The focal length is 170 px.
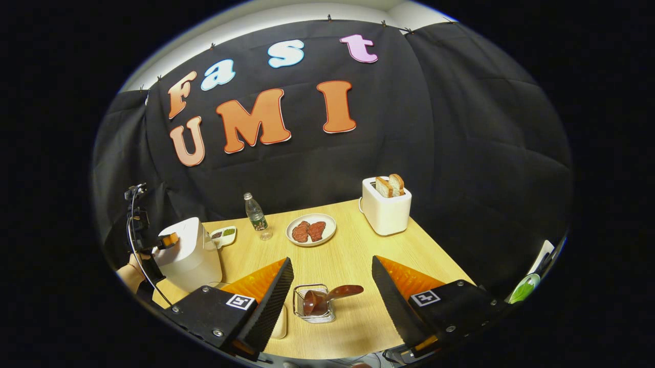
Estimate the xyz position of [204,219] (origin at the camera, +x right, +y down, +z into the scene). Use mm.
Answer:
(-874, 255, 891)

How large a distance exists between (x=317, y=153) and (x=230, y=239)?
2.037 feet

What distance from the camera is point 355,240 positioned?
52.2 centimetres

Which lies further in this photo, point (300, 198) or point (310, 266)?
point (300, 198)

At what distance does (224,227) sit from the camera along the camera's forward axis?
74.6 centimetres

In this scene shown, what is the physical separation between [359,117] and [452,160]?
533 millimetres

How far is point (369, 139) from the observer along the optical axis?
77.1 cm

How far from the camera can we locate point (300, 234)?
596mm

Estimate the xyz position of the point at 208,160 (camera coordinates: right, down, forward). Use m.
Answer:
(-0.665, -0.170, 0.714)

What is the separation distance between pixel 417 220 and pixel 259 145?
108.5 cm

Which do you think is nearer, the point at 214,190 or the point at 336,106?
the point at 336,106

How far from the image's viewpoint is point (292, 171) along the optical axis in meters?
0.802

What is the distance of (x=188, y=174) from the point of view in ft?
2.381

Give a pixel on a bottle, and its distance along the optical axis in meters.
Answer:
(256, 216), 0.578 meters

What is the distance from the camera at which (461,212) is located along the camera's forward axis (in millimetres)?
628

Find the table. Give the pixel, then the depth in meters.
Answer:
(353,245), 0.500 meters

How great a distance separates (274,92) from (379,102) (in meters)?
0.513

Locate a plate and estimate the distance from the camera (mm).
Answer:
[310, 230], 611 mm

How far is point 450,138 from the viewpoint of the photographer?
2.084 ft

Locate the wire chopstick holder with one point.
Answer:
(323,318)

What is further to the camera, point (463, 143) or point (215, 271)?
point (463, 143)

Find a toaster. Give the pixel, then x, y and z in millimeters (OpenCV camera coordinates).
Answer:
(385, 209), at (165, 75, 466)
